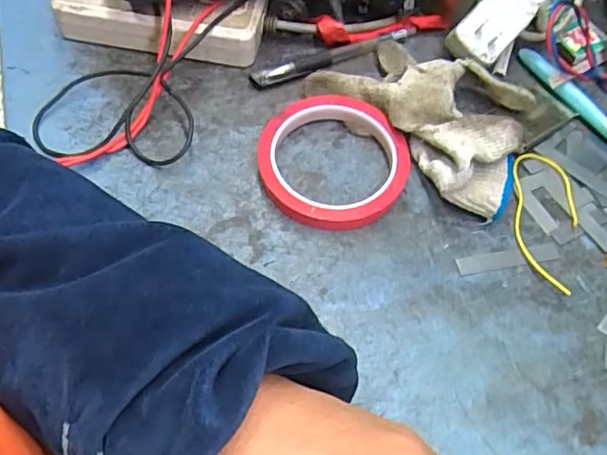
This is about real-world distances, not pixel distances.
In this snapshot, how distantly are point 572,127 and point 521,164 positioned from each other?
0.059 m

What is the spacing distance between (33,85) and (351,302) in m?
0.279

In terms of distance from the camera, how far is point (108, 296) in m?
0.223

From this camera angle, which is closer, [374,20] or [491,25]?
[491,25]

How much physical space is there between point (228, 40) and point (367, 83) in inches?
4.12

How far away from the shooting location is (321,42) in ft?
1.478

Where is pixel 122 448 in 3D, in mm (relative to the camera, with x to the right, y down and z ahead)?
(-62, 76, 199)

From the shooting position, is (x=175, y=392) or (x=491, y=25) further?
(x=491, y=25)

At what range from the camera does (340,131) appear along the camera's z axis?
16.14 inches

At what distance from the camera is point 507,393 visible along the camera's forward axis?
12.56 inches

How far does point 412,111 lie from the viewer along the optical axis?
380 mm

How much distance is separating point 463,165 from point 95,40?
0.287 metres

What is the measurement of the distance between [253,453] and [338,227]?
0.186 m

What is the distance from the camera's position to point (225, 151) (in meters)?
0.395

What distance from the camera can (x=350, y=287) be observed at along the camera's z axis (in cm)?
34.7

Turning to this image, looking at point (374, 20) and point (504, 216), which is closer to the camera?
point (504, 216)

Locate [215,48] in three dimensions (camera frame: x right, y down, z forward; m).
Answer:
(-0.064, -0.131, 0.422)

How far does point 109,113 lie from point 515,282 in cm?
29.4

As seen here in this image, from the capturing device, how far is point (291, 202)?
362 mm

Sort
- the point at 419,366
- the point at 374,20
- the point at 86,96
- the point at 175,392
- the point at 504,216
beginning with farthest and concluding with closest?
1. the point at 374,20
2. the point at 86,96
3. the point at 504,216
4. the point at 419,366
5. the point at 175,392

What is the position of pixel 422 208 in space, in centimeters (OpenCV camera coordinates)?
(7.8, -1.3, 38.0)

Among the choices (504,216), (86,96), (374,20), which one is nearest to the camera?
(504,216)

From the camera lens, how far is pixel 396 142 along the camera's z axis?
38.7 cm
